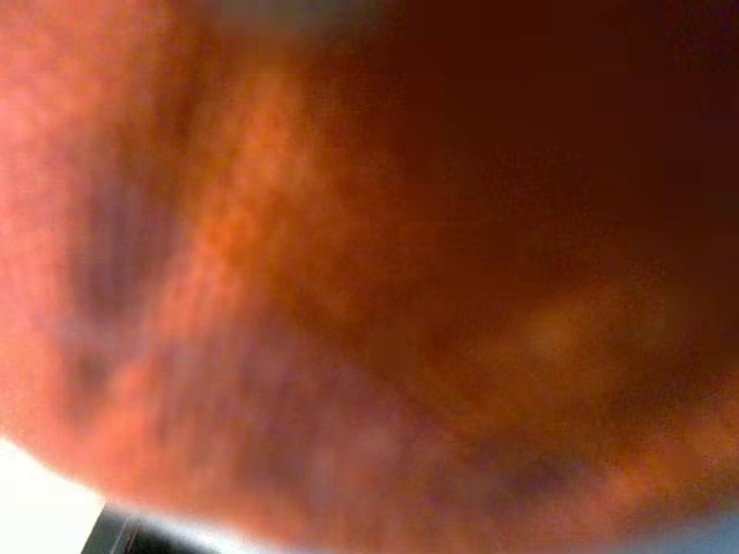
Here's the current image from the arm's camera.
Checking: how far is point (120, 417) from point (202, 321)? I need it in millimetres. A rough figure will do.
approximately 24 mm
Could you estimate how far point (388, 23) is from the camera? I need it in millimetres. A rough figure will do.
approximately 55 mm
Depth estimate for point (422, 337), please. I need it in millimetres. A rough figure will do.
approximately 61 mm
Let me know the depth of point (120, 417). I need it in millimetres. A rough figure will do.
approximately 73 mm
